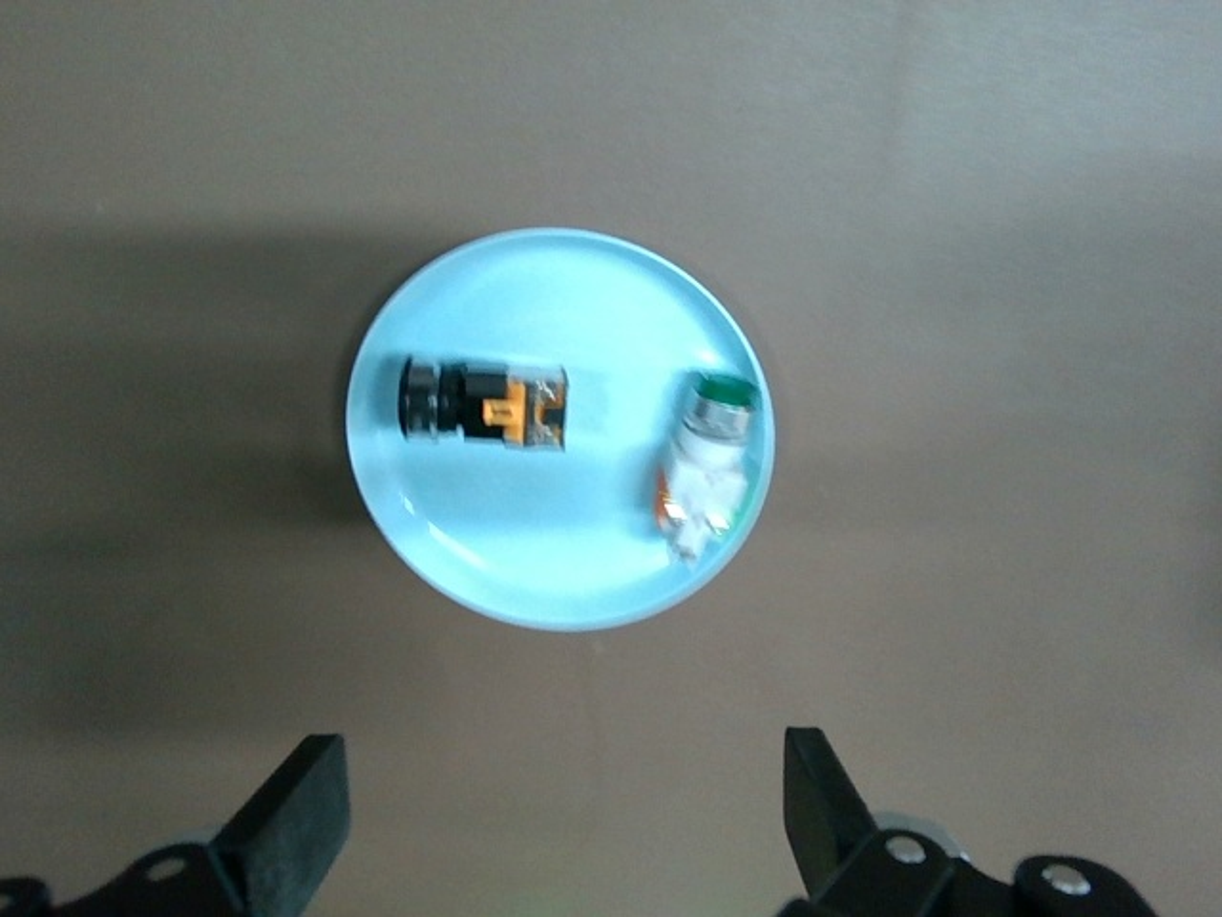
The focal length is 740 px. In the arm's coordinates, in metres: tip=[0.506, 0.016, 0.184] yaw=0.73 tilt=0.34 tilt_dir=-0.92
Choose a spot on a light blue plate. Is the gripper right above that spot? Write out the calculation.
Light blue plate: at (541, 539)
Where the gripper would land: (604, 433)
Gap right in the picture: about -0.032 m
Gap up in the picture: about -0.053 m
Picture right, in the arm's axes = (cos(yaw), sin(yaw)) = (cos(0.73), sin(0.73)) = (0.745, 0.667)
Picture up, in the arm's axes = (-sin(yaw), cos(yaw)) = (-0.667, 0.745)
Move = gap right * picture right + gap up * picture up = -0.032 * (0.745, 0.667) + (-0.053) * (-0.667, 0.745) = (0.012, -0.061) m
Goal = tip + move = (0.506, 0.016) + (0.012, -0.061) = (0.518, -0.045) m
Length of the move = sqrt(0.012^2 + (-0.061)^2) = 0.062 m
Lined up (within 0.02 m)? 0.062 >= 0.02, so no
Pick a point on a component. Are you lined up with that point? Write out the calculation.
Component: at (482, 402)
Where the gripper would land: (604, 433)
Gap right in the picture: about -0.047 m
Gap up in the picture: about 0.026 m
Picture right, in the arm's axes = (cos(yaw), sin(yaw)) = (cos(0.73), sin(0.73)) = (0.745, 0.667)
Picture up, in the arm's axes = (-sin(yaw), cos(yaw)) = (-0.667, 0.745)
Move = gap right * picture right + gap up * picture up = -0.047 * (0.745, 0.667) + 0.026 * (-0.667, 0.745) = (-0.052, -0.012) m
Goal = tip + move = (0.506, 0.016) + (-0.052, -0.012) = (0.454, 0.004) m
Length of the move = sqrt((-0.052)^2 + (-0.012)^2) = 0.053 m
Lined up (within 0.02 m)? 0.053 >= 0.02, so no
